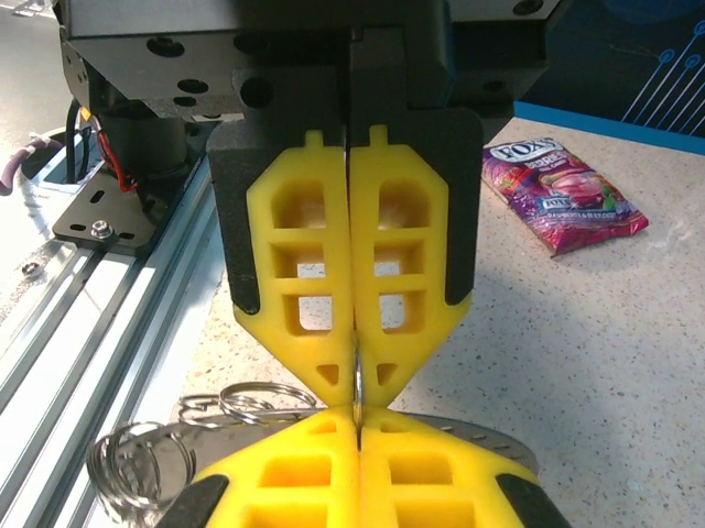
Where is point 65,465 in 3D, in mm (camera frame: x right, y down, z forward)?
(-149, 102, 220)

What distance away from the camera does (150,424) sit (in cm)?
23.8

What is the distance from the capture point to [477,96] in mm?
117

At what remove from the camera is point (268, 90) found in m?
0.08

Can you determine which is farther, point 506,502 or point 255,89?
point 255,89

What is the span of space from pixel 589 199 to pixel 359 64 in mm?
399

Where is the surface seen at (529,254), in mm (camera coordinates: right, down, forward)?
(158, -12, 388)

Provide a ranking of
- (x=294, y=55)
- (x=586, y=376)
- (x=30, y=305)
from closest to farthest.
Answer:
(x=294, y=55), (x=30, y=305), (x=586, y=376)

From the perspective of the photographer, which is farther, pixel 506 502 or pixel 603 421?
pixel 603 421

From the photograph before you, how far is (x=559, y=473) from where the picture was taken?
25.9 centimetres

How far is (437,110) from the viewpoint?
8.1cm

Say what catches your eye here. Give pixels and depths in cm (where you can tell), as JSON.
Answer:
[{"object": "aluminium rail", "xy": [76, 319], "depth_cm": 27.3}, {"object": "band", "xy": [496, 439]}]

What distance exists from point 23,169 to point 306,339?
1.250 feet

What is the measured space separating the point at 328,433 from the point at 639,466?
285 millimetres

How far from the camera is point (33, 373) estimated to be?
0.807 feet

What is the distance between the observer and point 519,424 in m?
0.28

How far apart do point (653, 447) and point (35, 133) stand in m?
0.55

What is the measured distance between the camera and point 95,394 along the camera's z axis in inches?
9.69
